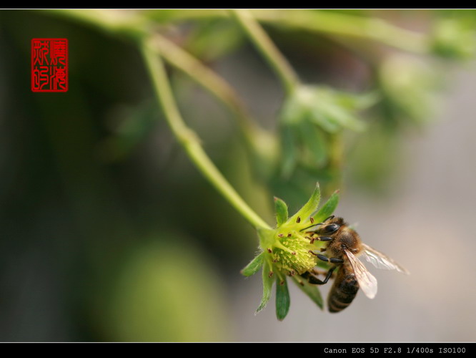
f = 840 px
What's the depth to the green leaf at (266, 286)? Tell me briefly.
I'd say 106 mm.
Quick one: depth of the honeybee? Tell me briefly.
117 mm from the camera.
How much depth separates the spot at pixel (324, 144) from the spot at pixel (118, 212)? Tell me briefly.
About 52 mm further away.
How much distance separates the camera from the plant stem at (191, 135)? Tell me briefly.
It's about 120 mm away.
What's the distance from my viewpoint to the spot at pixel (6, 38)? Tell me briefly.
The depth is 167 mm.
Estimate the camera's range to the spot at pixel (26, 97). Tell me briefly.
170 mm or so.
